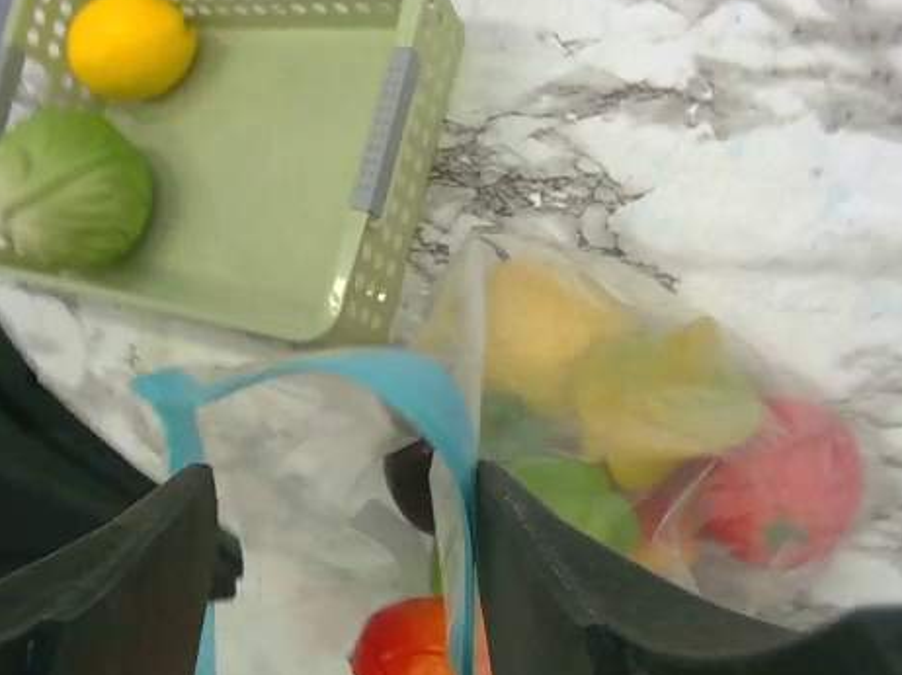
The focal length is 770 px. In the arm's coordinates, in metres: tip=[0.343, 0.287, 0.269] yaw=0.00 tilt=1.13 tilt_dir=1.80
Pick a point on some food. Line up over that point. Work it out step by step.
Food: at (65, 180)
Going straight down, the gripper lands at: (589, 513)
Error right in the picture ≈ -0.270 m
Error up in the picture ≈ 0.195 m
Picture right, in the arm's axes = (cos(yaw), sin(yaw)) = (cos(0.00), sin(0.00)) = (1.000, 0.000)
Picture up, in the arm's axes = (-sin(yaw), cos(yaw)) = (0.000, 1.000)
Move = error right · picture right + error up · picture up = -0.270 · (1.000, 0.000) + 0.195 · (0.000, 1.000) = (-0.270, 0.195) m
Target = tip + move = (0.343, 0.287) + (-0.270, 0.195) = (0.073, 0.482) m
Distance to move = √((-0.270)² + 0.195²) = 0.333 m
Already lined up (within 0.02 m)? 0.333 ≥ 0.02, so no
